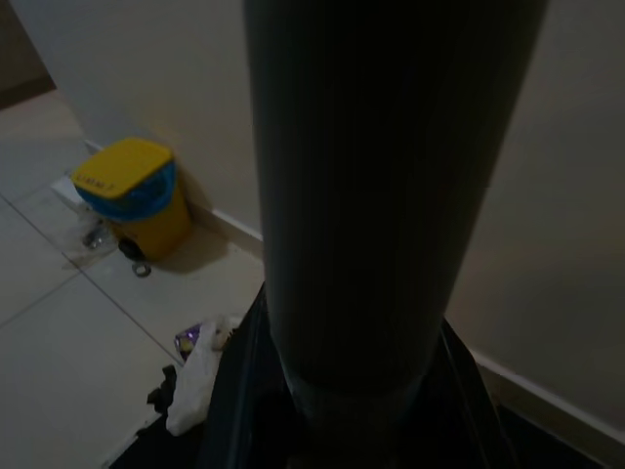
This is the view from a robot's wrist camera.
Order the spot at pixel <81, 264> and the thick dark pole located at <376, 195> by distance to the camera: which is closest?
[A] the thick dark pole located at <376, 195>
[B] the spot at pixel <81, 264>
[A]

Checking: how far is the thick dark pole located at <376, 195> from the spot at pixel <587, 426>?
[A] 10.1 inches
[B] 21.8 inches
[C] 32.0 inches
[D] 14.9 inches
[C]

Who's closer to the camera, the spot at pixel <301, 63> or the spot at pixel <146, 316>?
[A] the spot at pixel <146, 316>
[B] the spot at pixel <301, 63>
[B]

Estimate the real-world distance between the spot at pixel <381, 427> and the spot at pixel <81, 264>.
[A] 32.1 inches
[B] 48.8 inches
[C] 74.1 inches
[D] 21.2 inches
[B]

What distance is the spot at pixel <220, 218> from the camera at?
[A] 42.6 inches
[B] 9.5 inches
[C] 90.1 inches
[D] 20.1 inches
[A]

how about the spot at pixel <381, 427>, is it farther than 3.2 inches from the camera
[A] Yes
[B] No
[B]

